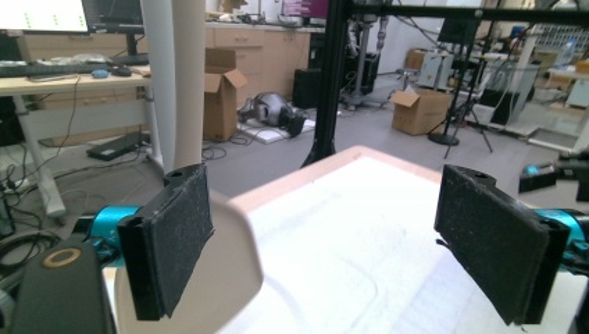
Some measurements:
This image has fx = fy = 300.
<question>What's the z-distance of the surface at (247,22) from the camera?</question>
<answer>I'd estimate 2.92 meters.</answer>
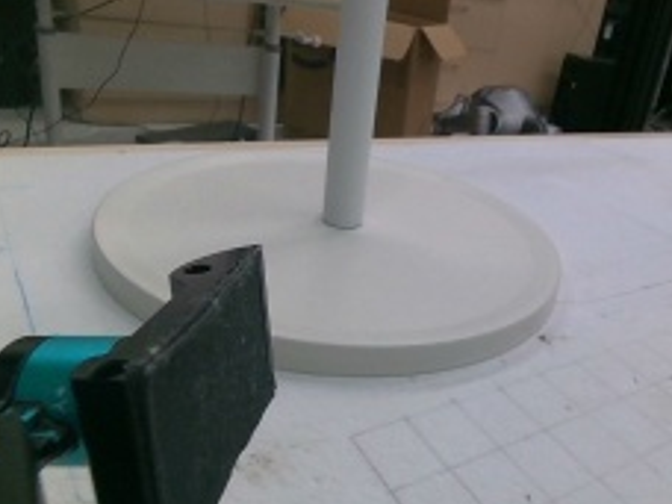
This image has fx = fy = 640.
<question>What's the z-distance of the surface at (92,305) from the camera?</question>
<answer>I'd estimate 0.25 meters.</answer>
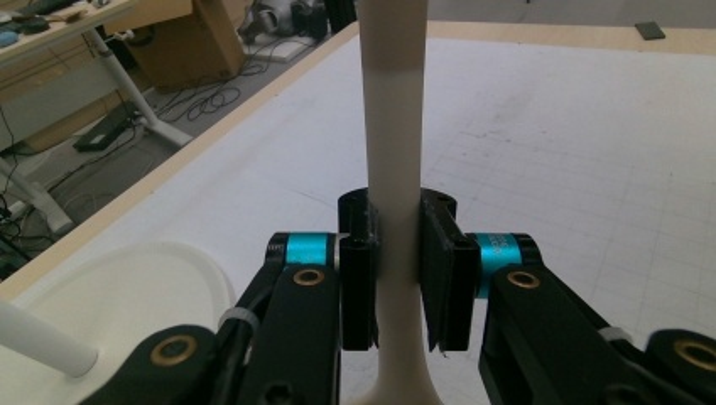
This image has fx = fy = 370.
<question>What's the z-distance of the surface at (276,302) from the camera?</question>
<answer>I'd estimate 0.06 meters.</answer>
